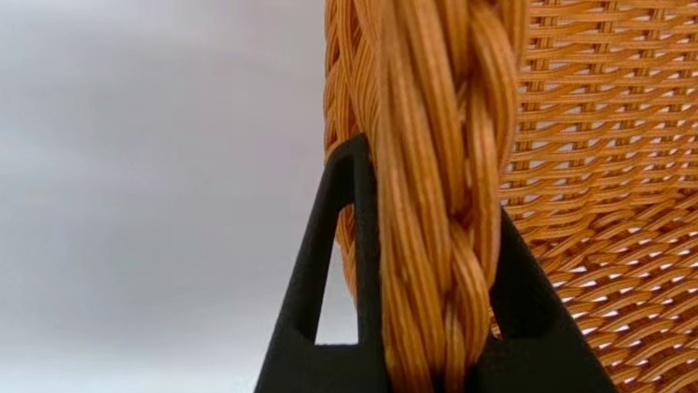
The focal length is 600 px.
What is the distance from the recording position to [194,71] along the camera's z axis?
22.0 cm

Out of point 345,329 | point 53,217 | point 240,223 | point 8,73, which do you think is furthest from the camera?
point 345,329

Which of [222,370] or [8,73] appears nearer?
[8,73]

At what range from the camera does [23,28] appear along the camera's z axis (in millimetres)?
191

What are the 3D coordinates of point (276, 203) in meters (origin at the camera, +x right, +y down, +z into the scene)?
(-0.030, 0.003, 0.254)

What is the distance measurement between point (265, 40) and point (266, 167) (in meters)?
0.05

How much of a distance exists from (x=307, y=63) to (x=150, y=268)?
0.333 ft

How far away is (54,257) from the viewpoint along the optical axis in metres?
0.22

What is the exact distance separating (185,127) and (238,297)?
7.9 cm

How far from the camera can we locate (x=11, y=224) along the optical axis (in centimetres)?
20.9

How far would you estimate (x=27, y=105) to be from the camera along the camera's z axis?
0.20 meters

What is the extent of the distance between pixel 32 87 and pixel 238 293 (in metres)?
0.11

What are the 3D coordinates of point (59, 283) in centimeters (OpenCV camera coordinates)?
(-10.7, 3.2, 22.3)

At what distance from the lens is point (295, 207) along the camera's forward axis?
0.26m

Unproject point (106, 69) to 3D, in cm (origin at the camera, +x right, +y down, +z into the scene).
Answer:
(-8.3, -4.4, 20.6)

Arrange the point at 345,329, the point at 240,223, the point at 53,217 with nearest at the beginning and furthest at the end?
1. the point at 53,217
2. the point at 240,223
3. the point at 345,329

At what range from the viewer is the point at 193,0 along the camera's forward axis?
21.1cm

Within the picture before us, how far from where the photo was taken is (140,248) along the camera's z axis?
23.3 cm

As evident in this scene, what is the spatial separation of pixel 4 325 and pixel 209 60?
12.1cm

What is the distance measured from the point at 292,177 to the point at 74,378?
0.382ft

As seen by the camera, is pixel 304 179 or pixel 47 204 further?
pixel 304 179

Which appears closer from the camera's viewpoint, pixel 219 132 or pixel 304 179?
pixel 219 132

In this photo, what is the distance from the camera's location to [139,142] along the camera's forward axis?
219 mm
